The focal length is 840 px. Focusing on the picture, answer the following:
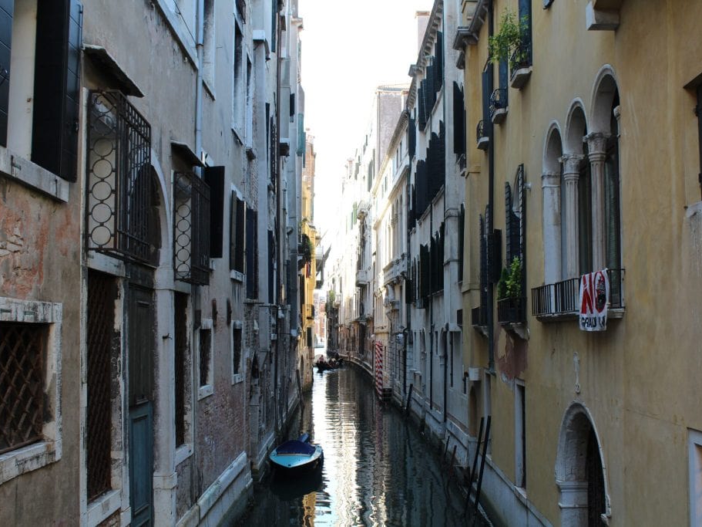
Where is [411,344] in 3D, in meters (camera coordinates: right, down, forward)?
(2.13, 2.86, 29.69)

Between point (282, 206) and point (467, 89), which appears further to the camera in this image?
point (282, 206)

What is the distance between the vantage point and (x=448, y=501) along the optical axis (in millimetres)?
15677

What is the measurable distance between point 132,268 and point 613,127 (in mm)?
4818

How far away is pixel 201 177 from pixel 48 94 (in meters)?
5.34

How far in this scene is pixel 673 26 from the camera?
599 centimetres

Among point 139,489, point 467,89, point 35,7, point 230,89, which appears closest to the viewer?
point 35,7

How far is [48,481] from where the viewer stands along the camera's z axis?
5625 millimetres

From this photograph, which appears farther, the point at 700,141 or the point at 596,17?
the point at 596,17

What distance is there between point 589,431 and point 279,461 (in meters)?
9.16

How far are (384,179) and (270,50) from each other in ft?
72.1

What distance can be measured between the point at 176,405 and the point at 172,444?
1.12 meters

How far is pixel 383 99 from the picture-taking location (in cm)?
4579

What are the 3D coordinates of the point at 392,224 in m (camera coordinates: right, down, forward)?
(1.86, -1.72, 37.57)

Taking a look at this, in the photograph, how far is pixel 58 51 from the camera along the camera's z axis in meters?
5.69

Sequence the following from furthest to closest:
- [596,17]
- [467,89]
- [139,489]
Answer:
[467,89] → [139,489] → [596,17]

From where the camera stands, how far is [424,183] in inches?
939

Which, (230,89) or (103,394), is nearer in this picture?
(103,394)

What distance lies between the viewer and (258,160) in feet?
56.7

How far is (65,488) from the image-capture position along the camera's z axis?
19.5 feet

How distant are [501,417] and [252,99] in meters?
7.73

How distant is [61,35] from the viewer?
568 centimetres

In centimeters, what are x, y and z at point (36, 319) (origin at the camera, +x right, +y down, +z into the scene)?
(-201, 36, 540)
